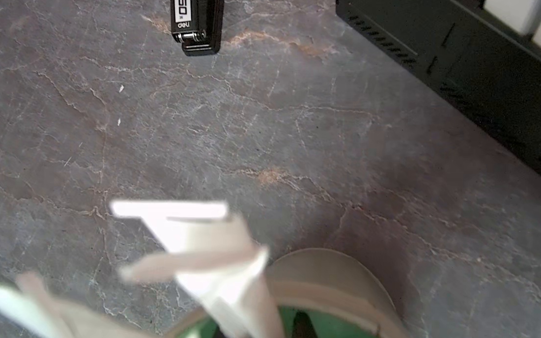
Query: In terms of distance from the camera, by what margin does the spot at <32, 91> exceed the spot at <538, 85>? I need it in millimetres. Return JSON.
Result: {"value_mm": 158}
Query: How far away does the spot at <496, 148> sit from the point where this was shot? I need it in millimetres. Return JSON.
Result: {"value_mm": 223}
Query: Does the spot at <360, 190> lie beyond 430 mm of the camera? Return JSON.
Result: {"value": false}
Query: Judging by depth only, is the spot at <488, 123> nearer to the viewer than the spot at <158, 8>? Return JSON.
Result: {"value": true}
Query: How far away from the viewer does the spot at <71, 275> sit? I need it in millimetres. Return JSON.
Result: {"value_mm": 278}
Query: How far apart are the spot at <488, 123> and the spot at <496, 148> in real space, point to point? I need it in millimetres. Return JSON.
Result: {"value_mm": 21}
